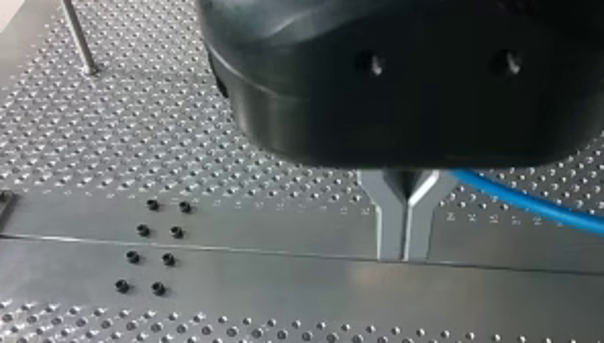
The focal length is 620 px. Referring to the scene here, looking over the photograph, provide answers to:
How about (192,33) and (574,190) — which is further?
(192,33)

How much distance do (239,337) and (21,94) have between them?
1.307 ft

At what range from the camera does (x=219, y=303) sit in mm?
512

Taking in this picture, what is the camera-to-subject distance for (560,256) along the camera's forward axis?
52.7 cm

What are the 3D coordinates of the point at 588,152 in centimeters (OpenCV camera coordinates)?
(29.3, -2.0, 61.5)

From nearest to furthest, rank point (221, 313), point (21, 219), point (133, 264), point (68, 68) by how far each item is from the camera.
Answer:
point (221, 313) < point (133, 264) < point (21, 219) < point (68, 68)

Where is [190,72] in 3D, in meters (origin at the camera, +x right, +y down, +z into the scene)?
(-0.125, -0.112, 0.730)

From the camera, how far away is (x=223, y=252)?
549 millimetres

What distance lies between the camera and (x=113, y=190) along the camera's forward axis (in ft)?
1.988

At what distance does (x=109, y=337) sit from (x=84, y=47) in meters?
0.354

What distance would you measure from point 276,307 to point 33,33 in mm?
496

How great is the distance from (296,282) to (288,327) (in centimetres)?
4.3

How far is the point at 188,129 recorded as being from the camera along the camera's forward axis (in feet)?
2.172

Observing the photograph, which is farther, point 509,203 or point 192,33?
point 192,33

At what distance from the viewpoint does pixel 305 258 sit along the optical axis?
0.539 m

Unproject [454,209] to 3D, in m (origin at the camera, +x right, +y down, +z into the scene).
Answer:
(0.142, 0.035, 0.570)

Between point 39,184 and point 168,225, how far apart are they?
0.455ft

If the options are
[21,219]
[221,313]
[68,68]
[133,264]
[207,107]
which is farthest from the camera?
[68,68]

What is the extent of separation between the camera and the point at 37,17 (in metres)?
0.818

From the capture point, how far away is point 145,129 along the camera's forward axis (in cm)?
66.5

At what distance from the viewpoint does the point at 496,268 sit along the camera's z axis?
1.712 feet

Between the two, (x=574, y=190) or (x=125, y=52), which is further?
(x=125, y=52)

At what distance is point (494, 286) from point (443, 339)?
0.230ft
